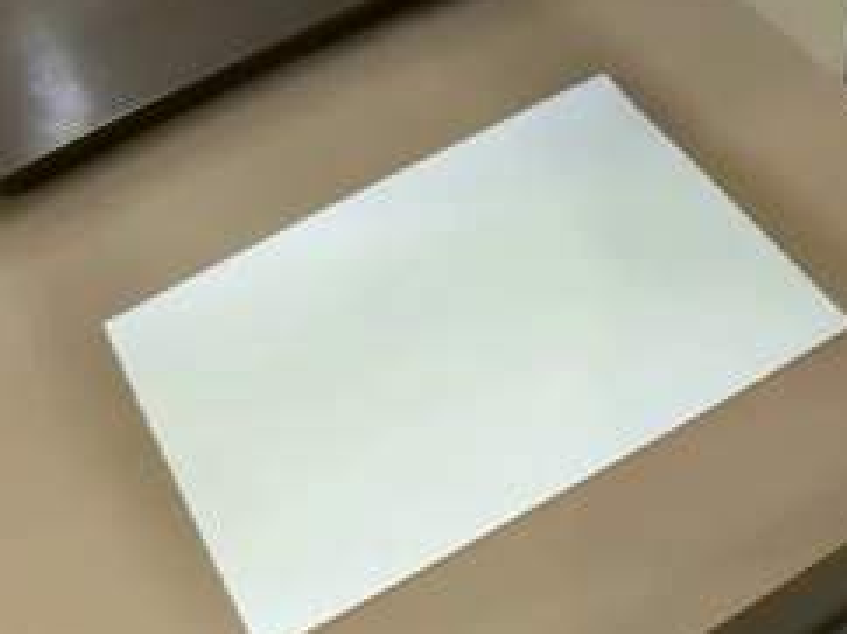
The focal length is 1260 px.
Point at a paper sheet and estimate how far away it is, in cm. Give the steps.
Location: (540, 299)
Edges: (182, 490), (730, 200)
Size in the image = √((730 − 182)² + (490 − 200)²) = 620 px
Actual size ≈ 29.3 cm
Depth = focal length × actual size / size in the image = 1260 × 29.3 / 620 = 59.5 cm
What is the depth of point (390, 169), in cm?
64.5
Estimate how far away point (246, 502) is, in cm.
54.2
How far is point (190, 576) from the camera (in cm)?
52.5
